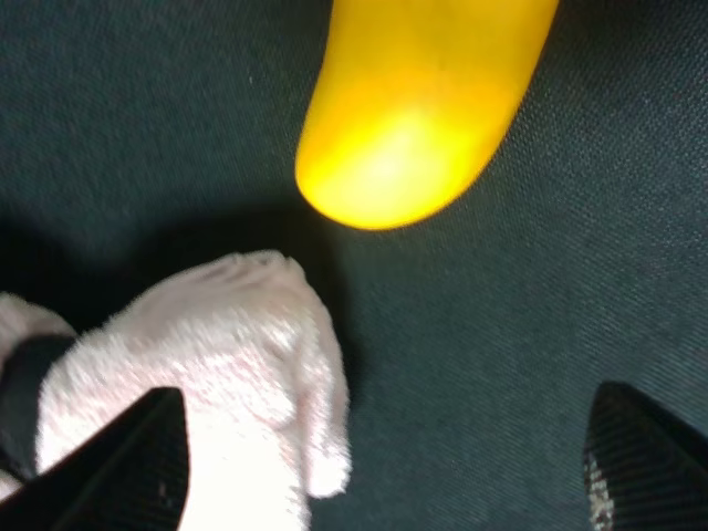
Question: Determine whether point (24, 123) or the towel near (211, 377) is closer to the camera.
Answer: towel near (211, 377)

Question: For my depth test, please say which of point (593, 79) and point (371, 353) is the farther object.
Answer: point (371, 353)

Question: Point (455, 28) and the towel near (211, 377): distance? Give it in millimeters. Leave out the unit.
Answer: 121

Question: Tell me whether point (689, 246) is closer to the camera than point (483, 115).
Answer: no

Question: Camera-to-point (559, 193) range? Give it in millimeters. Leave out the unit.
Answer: 235

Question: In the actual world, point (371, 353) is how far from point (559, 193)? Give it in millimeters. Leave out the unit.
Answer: 94

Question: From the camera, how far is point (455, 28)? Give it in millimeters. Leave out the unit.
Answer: 173

